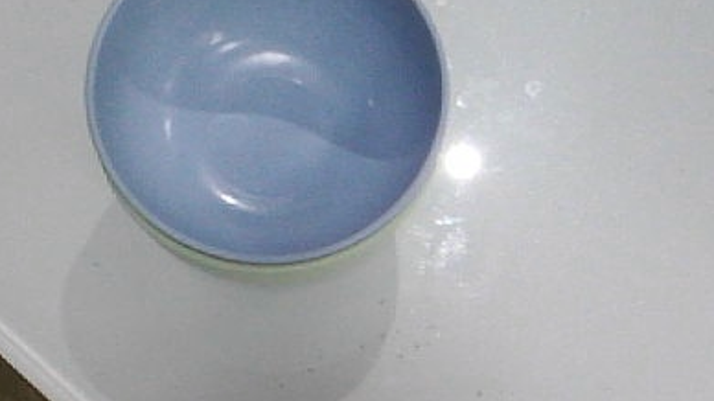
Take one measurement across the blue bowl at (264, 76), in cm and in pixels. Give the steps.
Physical size ≈ 13.4 cm
Edge pixels: (87, 93), (442, 93)
Size in the image = 442 - 87 = 355 px
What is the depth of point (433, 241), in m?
0.397
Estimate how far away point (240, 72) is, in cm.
39.7
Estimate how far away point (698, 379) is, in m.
0.371
